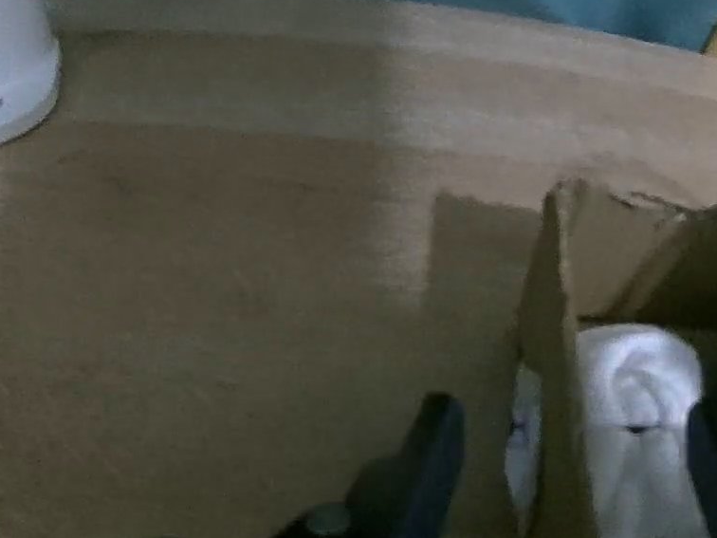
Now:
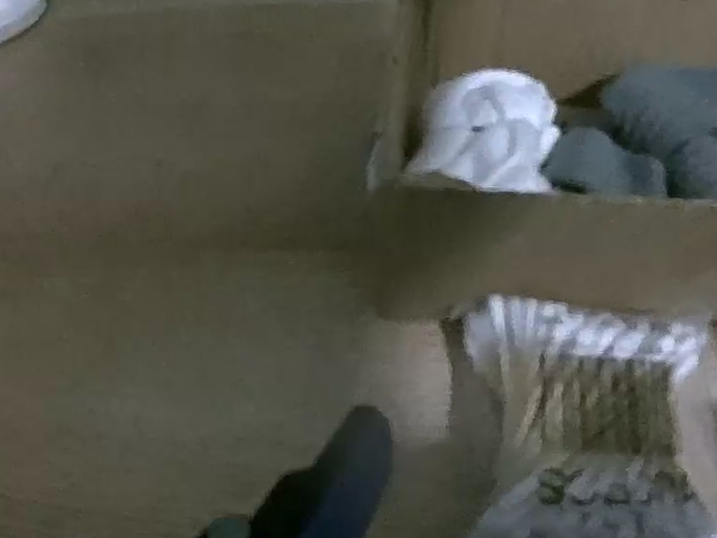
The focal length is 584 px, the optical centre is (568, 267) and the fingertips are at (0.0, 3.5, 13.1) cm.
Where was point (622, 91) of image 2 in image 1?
out of view
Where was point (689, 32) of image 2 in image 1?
out of view
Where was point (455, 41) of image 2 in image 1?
[589, 272]
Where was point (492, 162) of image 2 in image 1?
[662, 497]
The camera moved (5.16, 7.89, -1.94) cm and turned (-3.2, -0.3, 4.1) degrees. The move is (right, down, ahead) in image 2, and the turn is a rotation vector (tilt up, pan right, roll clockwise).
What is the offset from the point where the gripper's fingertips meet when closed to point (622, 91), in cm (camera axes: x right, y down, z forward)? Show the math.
Match in image 1: out of view, so can't triangulate
Depth by eye ~ 20.9 cm
Right of the camera ~ 2.0 cm
Down from the camera ~ -6.5 cm
Offset = (right, down, depth) - fingertips = (2.0, -6.5, 20.9) - (0.0, 3.5, 13.1) = (2.0, -10.0, 7.8) cm
Between the fingers? no
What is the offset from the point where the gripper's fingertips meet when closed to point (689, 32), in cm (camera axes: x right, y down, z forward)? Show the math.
Match in image 1: out of view, so can't triangulate
Depth by eye ~ 22.8 cm
Right of the camera ~ 5.1 cm
Down from the camera ~ -9.9 cm
Offset = (right, down, depth) - fingertips = (5.1, -9.9, 22.8) - (0.0, 3.5, 13.1) = (5.1, -13.4, 9.7) cm
Between the fingers? no
